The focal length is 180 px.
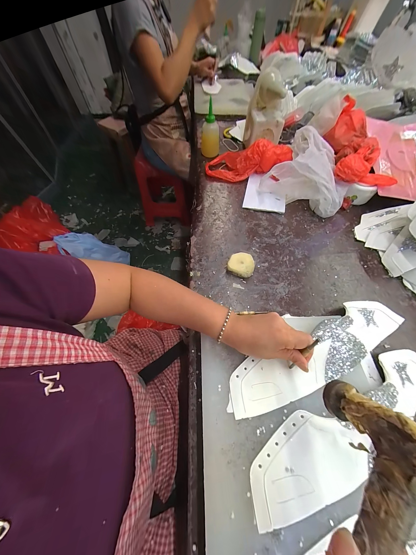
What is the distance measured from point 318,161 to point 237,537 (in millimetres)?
734

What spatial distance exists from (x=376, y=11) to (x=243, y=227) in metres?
1.727

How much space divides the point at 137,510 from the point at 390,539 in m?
0.236

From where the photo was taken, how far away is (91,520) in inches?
6.29

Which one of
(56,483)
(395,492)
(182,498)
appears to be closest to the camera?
(395,492)

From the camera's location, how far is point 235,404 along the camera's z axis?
270 mm

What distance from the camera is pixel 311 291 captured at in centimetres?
41.4

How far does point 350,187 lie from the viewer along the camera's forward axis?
51.6 cm

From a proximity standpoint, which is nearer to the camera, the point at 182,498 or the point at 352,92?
the point at 182,498

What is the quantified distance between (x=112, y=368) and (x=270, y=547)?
0.279m

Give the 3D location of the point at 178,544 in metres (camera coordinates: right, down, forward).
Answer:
(-0.053, 0.485, 0.322)

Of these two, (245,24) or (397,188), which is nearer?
(397,188)

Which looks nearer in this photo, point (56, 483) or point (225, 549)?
point (56, 483)

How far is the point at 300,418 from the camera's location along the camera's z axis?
0.259 meters

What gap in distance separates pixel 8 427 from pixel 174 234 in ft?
4.543

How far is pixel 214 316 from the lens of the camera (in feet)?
0.952

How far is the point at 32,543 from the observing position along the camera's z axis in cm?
12.7

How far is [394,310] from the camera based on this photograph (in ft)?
1.283

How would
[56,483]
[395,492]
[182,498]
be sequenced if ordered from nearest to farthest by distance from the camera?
[395,492]
[56,483]
[182,498]

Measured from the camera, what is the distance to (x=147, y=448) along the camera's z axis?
0.265m

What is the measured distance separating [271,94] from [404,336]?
0.736 m

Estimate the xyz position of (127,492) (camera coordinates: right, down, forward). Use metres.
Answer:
(-0.086, 0.230, 0.190)

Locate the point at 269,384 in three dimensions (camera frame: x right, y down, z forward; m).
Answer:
(0.098, 0.171, 0.282)
